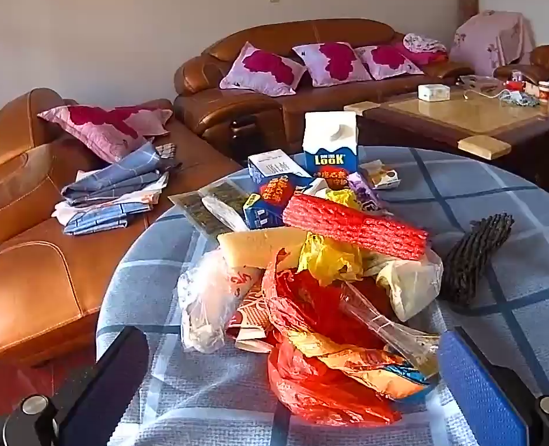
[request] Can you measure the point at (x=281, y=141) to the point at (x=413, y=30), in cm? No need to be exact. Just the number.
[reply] 237
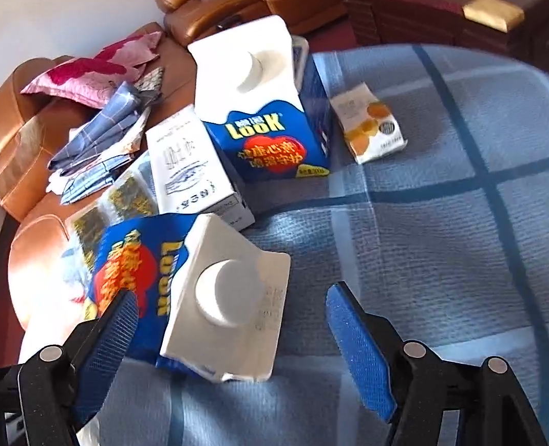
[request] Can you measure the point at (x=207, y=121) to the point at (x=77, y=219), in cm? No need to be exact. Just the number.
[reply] 19
